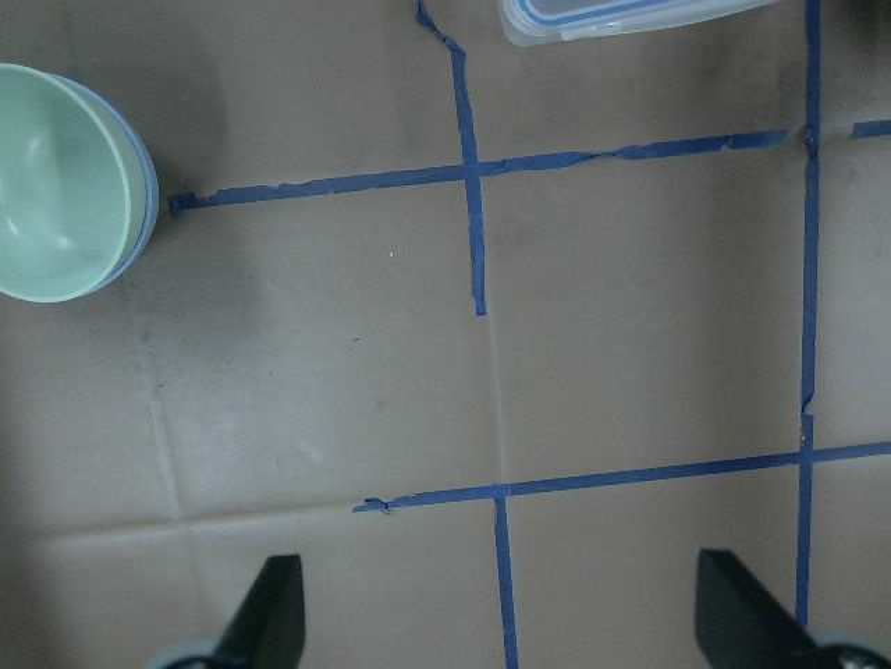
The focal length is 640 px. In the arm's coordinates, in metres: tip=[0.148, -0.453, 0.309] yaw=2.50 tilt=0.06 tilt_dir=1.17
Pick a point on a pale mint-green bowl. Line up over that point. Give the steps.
Pale mint-green bowl: at (75, 194)
Going straight down, the gripper lands at: (460, 348)
Gap right in the image ≈ -0.256 m
Gap up in the image ≈ 0.113 m
Image right, in the arm's axes = (cos(yaw), sin(yaw)) = (cos(2.50), sin(2.50)) = (-0.801, 0.598)
Image up, in the arm's axes = (-sin(yaw), cos(yaw)) = (-0.598, -0.801)
Move = gap right × image right + gap up × image up = -0.256 × (-0.801, 0.598) + 0.113 × (-0.598, -0.801) = (0.137, -0.244) m
Target = tip + move = (0.148, -0.453) + (0.137, -0.244) = (0.285, -0.697) m
Length of the move = √(0.137² + (-0.244)²) = 0.280 m
Lined up before moving (within 0.02 m)? 0.280 ≥ 0.02, so no
